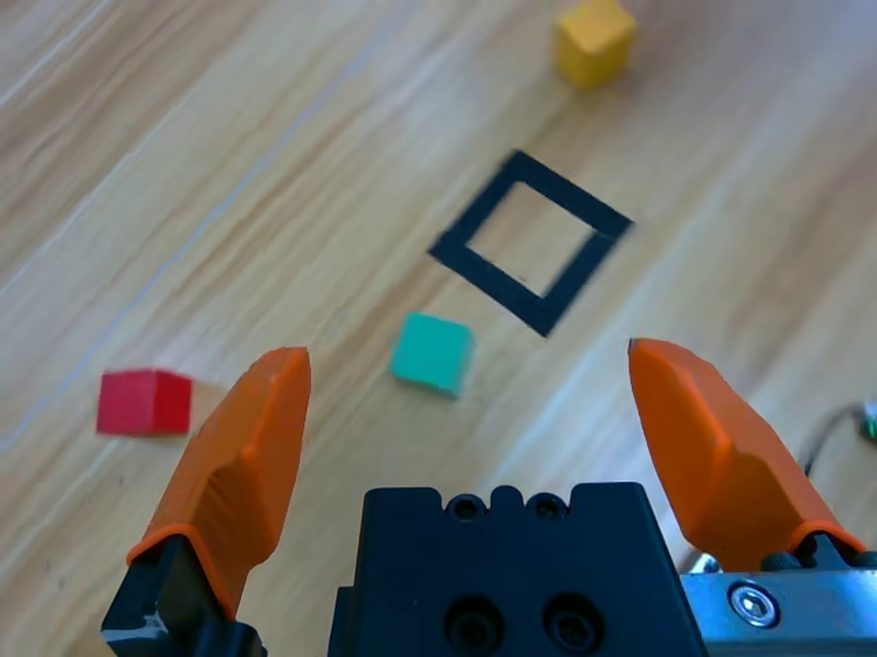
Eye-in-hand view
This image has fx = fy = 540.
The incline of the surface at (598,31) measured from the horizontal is 1 deg.
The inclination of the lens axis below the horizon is 73 deg.
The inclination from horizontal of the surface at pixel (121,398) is 3 deg.
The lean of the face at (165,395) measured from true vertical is 0 deg.
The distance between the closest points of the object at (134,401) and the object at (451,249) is 19 cm.
